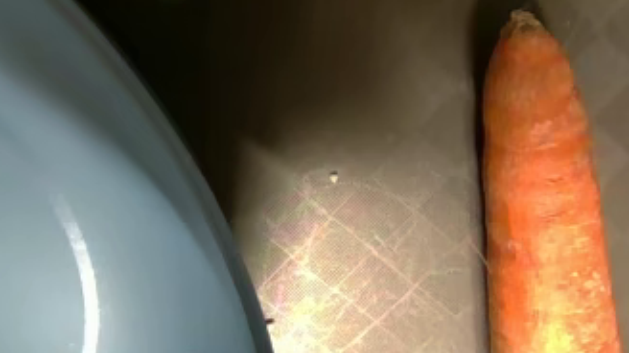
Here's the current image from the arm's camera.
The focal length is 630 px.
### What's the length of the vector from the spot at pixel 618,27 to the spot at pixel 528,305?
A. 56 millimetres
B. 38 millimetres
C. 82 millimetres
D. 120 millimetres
A

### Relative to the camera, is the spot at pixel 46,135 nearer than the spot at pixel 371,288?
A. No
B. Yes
B

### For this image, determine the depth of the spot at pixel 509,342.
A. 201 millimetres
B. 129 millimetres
B

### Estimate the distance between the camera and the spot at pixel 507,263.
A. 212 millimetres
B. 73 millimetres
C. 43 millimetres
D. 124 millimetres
D

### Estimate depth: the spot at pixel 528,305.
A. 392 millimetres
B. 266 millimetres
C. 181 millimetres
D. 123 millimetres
D

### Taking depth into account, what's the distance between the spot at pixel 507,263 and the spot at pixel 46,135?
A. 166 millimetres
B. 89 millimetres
B

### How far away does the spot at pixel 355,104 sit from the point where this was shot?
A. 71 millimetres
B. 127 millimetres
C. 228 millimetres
B

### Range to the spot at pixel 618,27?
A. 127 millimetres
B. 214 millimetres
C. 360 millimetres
A

